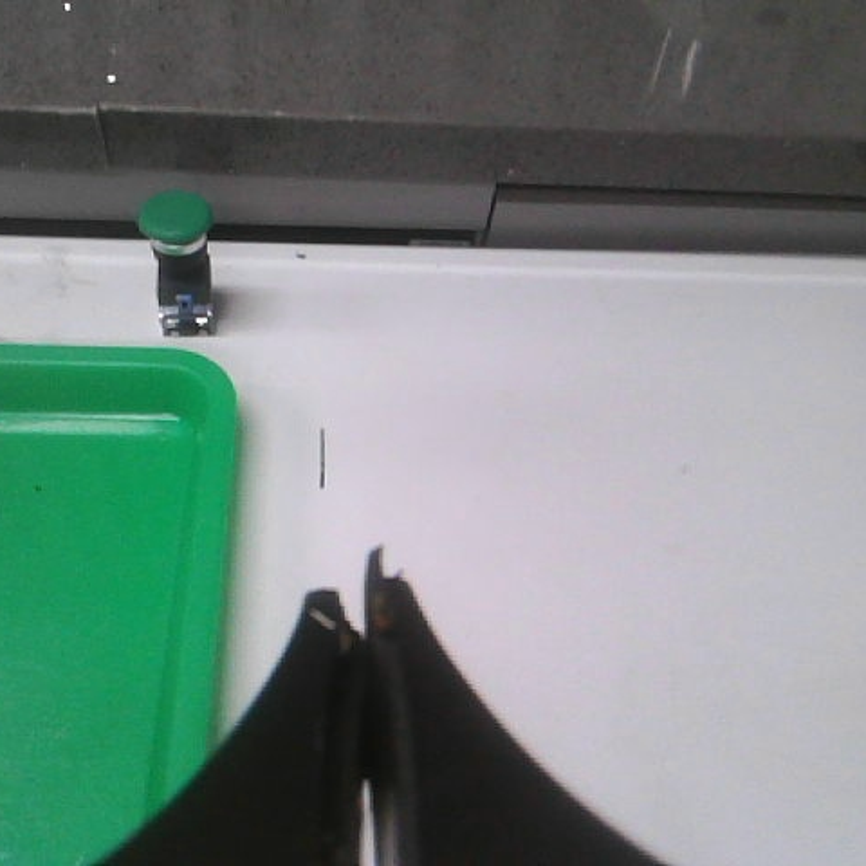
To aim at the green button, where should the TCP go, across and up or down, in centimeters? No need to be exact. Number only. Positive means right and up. (-9, 1)
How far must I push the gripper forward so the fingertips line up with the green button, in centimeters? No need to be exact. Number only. 36
